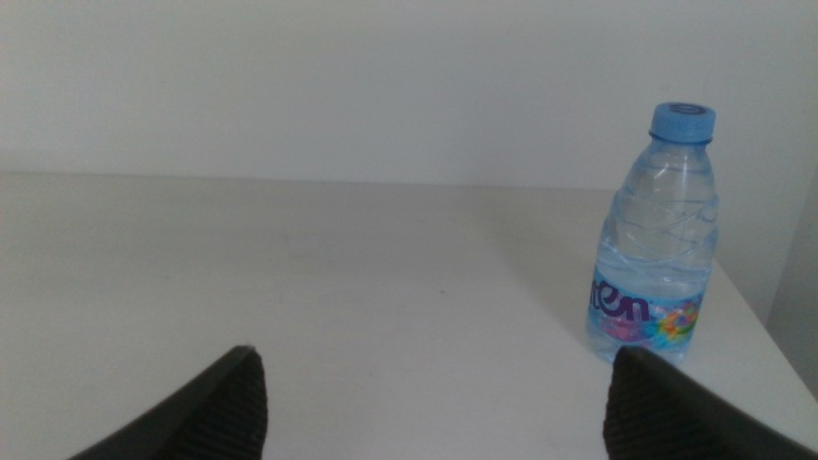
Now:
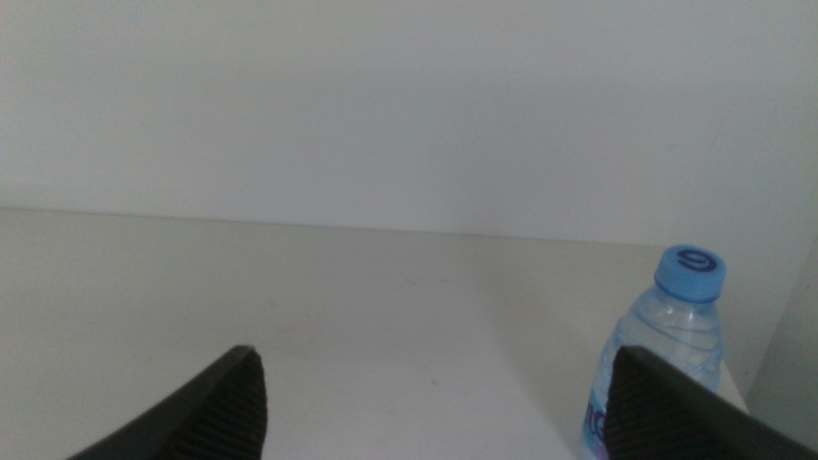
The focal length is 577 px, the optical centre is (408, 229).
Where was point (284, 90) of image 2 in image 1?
[298, 42]
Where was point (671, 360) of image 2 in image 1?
[668, 210]
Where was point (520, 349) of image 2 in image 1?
[527, 268]
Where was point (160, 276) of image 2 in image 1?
[178, 217]
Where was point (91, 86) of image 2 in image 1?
[117, 44]
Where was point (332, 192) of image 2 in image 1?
[343, 146]
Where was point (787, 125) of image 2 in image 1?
[777, 63]
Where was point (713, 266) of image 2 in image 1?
[703, 111]
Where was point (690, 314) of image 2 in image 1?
[685, 157]
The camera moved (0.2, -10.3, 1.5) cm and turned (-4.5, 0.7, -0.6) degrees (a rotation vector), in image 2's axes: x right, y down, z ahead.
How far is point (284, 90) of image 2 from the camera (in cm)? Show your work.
In image 1: (298, 42)
Lens distortion: small
With the camera's turn undone = (298, 42) rotated by (4.5, -0.7, 0.6) degrees = (290, -11)
Shift in y = -11 - 90 = -101 px
Pixels from centre = -11 - 229 = -240 px
Depth = (focal length · move down - pixels from centre · move ahead) / shift = (577 · (-10.3) - (-240) · 1.5) / (-101) = (-5943.1 - (-360)) / (-101) = -5583.1 / (-101) = 55.3 cm
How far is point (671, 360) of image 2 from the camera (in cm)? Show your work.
In image 1: (668, 210)
Lens distortion: small
With the camera's turn undone = (668, 210) rotated by (4.5, -0.7, 0.6) degrees = (661, 167)
Shift in y = 167 - 360 = -193 px
Pixels from centre = 167 - 229 = -62 px
Depth = (focal length · move down - pixels from centre · move ahead) / shift = (577 · (-10.3) - (-62) · 1.5) / (-193) = (-5943.1 - (-93)) / (-193) = -5850.1 / (-193) = 30.3 cm
